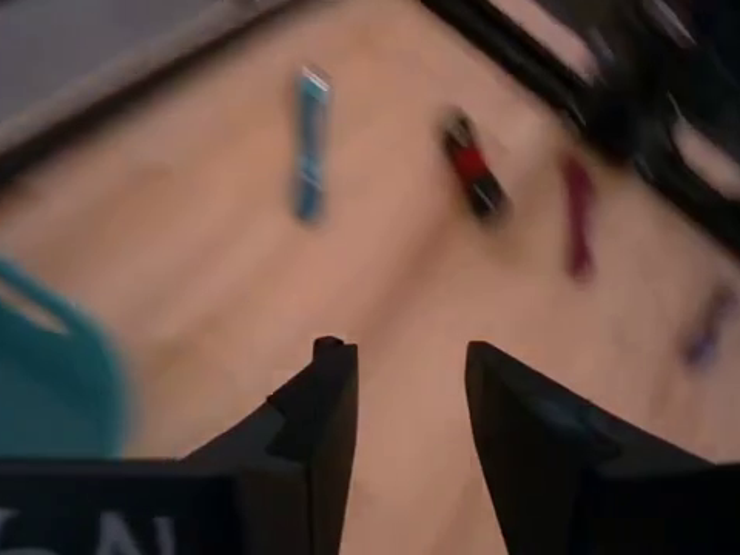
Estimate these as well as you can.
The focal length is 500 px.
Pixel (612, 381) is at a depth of 46 cm.
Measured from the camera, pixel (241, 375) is 35 cm away.
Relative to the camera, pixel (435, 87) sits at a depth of 56 cm.
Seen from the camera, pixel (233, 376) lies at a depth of 34 cm.
